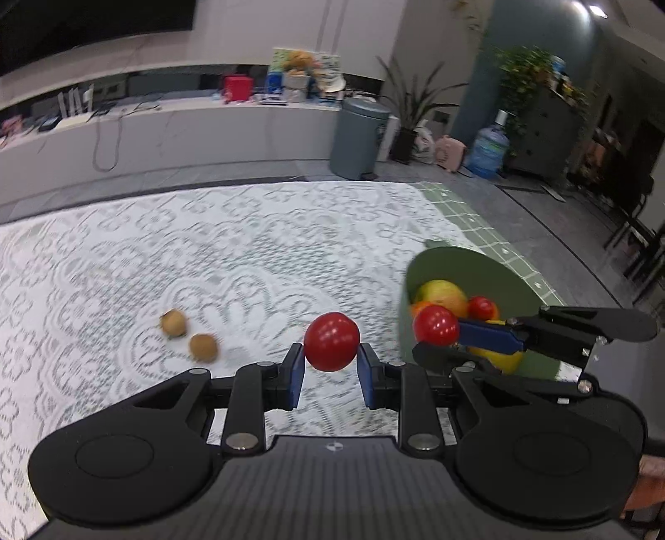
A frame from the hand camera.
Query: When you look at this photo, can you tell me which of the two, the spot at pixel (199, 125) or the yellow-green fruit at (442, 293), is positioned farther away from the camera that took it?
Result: The spot at pixel (199, 125).
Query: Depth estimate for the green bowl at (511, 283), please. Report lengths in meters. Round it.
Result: About 0.34 meters.
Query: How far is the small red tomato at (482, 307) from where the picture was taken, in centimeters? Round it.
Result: About 31 centimeters.
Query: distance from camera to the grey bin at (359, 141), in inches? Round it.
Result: About 56 inches.
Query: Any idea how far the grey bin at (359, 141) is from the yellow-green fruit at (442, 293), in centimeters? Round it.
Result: About 130 centimeters.
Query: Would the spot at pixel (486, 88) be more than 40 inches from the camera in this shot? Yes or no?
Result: Yes.
